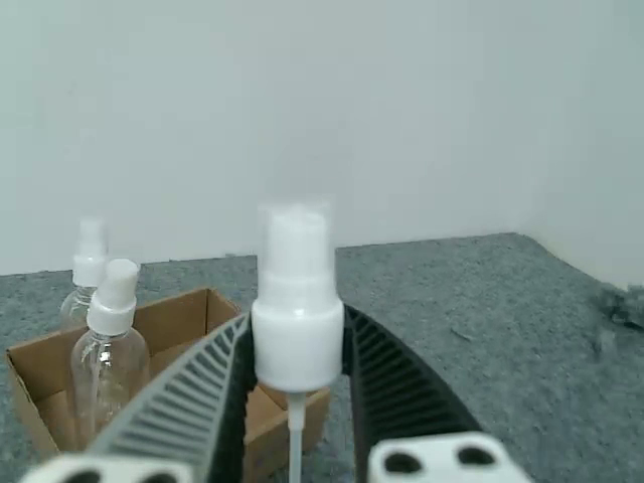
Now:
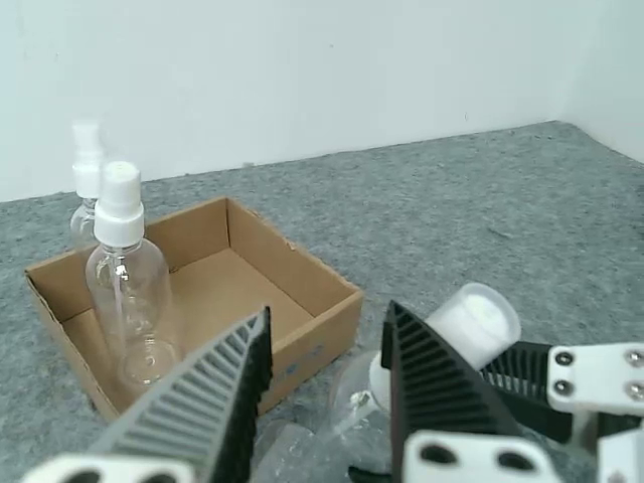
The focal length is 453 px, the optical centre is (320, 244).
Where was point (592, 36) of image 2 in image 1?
[544, 161]
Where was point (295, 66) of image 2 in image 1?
[281, 171]
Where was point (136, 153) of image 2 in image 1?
[124, 238]
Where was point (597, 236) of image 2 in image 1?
[550, 344]
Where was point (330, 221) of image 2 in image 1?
hidden
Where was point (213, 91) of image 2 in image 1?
[205, 187]
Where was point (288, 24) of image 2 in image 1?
[277, 136]
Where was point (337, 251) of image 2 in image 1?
hidden
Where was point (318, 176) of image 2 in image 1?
hidden
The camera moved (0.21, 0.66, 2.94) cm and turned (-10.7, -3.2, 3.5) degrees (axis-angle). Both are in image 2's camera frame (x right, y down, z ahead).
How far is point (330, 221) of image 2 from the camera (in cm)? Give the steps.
Match in image 1: hidden, so can't triangulate
Depth by eye: about 42.8 cm
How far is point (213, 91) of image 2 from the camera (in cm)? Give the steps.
Match in image 1: (205, 187)
Lens distortion: small
Without the rotation = (205, 187) rotated by (10.7, 3.2, -3.5) degrees = (222, 106)
Disparity in y = 106 - 91 = 15 px
Pixels from centre = 106 - 244 = -138 px
Depth = (focal length * move down - pixels from centre * move ahead) / disparity = (453 * 0.66 - (-138) * 2.94) / 15 = (298.98 - (-405.72)) / 15 = 704.7 / 15 = 47.0 cm
